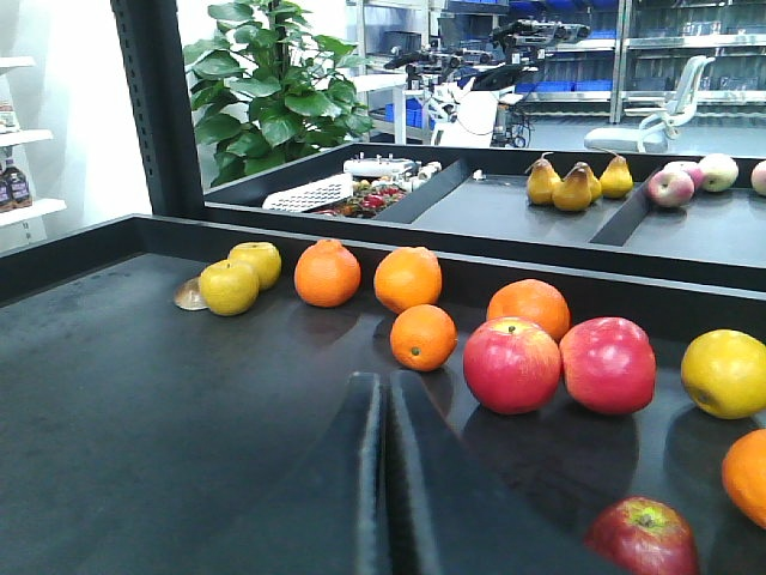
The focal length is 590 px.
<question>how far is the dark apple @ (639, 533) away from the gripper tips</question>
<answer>Around 0.296 meters.</answer>
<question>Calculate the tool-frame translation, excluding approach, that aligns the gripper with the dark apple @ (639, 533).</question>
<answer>Right by 0.151 meters / down by 0.195 meters.</answer>
